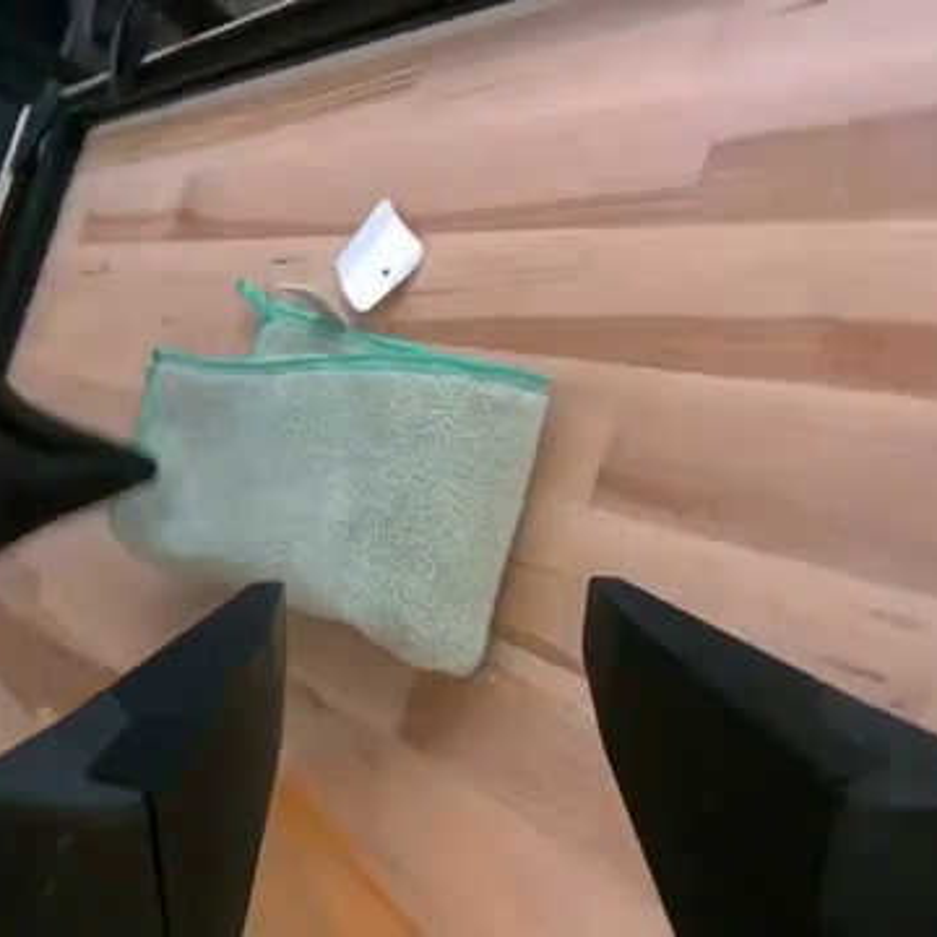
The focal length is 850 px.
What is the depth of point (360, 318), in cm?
35.3
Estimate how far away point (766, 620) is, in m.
0.21
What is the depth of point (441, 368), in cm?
25.9
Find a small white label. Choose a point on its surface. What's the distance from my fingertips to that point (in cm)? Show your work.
Where the fingertips would meet: at (440, 615), depth ≈ 10.9 cm
Small white label: at (381, 258), depth ≈ 34.7 cm
Ahead = object depth - fingertip depth = 34.7 - 10.9 = 23.8 cm
Right of the fingertips ≈ -0.1 cm
Down from the fingertips ≈ -10.6 cm
Straight-line distance = √(ahead² + right² + down²) = √(23.8² + (-0.1)² + (-10.6)²) = 26.1 cm
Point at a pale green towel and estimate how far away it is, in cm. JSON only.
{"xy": [339, 443], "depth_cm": 27.9}
